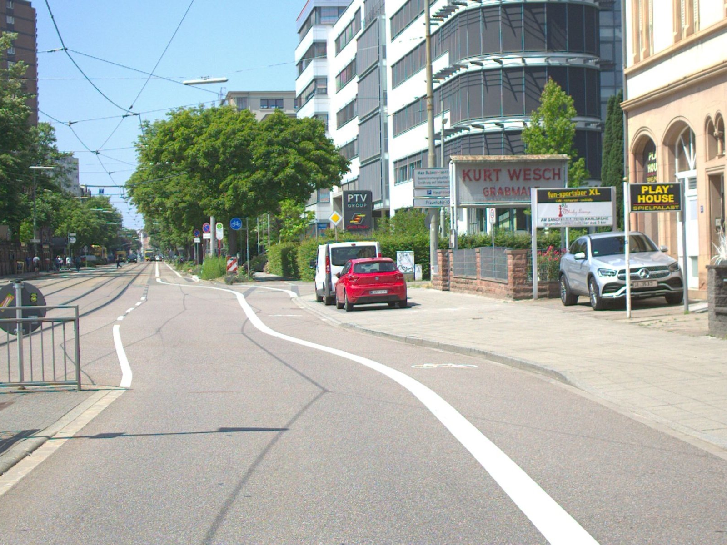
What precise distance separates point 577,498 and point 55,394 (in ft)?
28.0

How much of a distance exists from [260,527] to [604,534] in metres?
1.86

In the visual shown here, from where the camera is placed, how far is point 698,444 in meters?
12.5

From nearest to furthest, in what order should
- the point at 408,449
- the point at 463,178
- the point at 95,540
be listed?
the point at 95,540 → the point at 408,449 → the point at 463,178

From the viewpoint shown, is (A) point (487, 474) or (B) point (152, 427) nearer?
(A) point (487, 474)

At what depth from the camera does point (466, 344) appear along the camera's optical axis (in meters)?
25.4

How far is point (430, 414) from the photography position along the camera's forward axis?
14770 millimetres

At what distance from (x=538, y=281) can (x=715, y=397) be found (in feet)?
82.6

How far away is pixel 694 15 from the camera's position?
35.9 m

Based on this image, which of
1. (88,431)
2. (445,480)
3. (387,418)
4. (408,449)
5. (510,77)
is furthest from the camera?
(510,77)

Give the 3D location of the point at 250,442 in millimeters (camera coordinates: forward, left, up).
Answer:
(12491, 905, -1352)

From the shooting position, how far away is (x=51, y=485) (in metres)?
10.0

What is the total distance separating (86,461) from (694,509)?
4.44 metres

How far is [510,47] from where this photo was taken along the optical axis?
251 feet

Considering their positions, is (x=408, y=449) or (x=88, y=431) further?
(x=88, y=431)

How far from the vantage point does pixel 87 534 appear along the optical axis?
327 inches

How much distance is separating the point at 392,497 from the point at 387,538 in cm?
129

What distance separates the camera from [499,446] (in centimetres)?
1220

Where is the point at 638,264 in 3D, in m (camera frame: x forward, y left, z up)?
(29.23, -5.14, 0.15)

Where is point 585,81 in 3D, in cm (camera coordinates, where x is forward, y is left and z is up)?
(7626, -1081, 930)

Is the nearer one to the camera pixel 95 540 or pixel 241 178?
pixel 95 540

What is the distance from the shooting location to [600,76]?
76676mm

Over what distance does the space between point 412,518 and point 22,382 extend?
11032 mm
